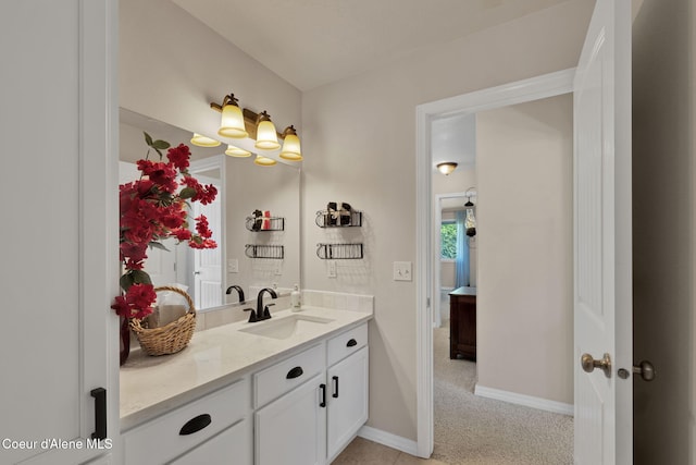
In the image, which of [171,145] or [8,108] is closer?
[8,108]

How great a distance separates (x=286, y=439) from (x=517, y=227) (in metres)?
2.32

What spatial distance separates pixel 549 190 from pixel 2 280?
300 cm

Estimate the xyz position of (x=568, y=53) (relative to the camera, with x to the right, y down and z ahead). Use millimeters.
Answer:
(1103, -893, 1625)

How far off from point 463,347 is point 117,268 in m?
3.55

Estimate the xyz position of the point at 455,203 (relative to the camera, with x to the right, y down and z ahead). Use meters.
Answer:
(2.59, -0.71, 7.85)

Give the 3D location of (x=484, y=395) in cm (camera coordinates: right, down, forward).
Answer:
(117, 139, 277)

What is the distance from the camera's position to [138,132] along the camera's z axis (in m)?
1.45

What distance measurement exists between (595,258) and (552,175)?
1695mm

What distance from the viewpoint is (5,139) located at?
2.05 feet

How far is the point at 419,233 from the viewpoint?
200 centimetres

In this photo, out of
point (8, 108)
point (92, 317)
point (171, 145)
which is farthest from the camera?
point (171, 145)

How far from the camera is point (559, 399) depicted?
2.51 m

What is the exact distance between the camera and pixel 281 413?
56.6 inches

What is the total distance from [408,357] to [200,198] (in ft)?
5.01

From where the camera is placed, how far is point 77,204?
73cm

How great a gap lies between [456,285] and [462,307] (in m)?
5.97

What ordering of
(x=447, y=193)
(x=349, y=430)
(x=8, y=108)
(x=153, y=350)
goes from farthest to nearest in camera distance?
1. (x=447, y=193)
2. (x=349, y=430)
3. (x=153, y=350)
4. (x=8, y=108)

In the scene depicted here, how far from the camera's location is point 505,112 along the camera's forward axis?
2.75 meters

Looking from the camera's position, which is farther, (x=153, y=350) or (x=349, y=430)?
(x=349, y=430)

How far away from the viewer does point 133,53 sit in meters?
1.43

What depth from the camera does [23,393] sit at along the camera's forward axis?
2.10 feet

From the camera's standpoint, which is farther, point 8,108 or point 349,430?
point 349,430
